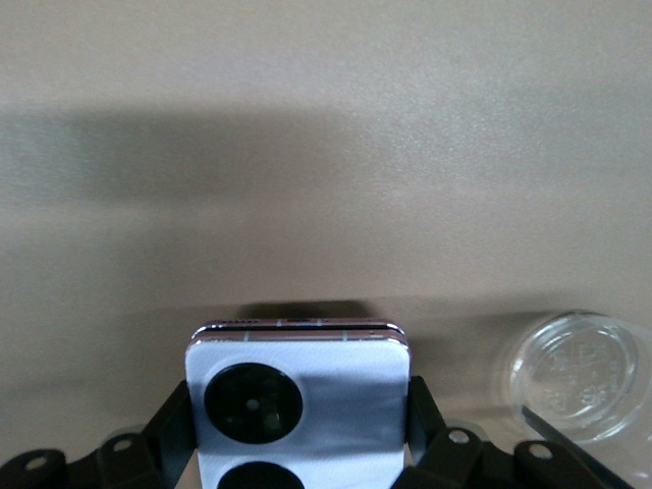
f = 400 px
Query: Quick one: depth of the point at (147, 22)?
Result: 12.5 centimetres
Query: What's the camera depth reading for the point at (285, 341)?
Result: 12.3 centimetres
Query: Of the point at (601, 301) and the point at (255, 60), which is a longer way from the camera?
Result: the point at (601, 301)
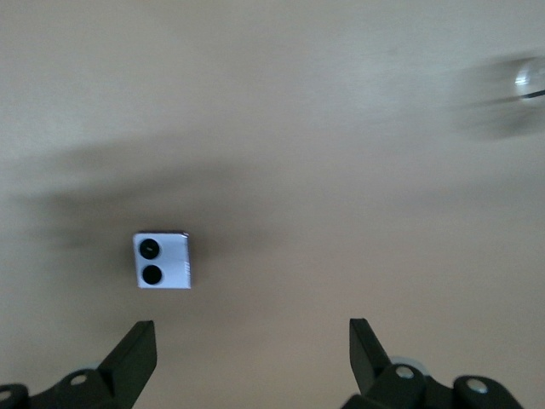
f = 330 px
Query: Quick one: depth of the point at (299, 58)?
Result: 41.6 centimetres
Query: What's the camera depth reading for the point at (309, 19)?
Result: 40.6 centimetres
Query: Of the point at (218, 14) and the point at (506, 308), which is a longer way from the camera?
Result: the point at (506, 308)
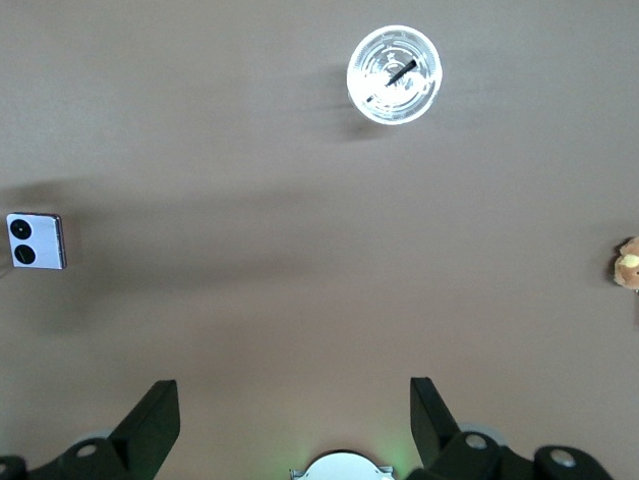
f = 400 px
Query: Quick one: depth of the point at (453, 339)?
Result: 63.3 centimetres
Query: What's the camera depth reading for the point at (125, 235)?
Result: 60.4 centimetres
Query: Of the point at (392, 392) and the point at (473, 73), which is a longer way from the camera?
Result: the point at (392, 392)
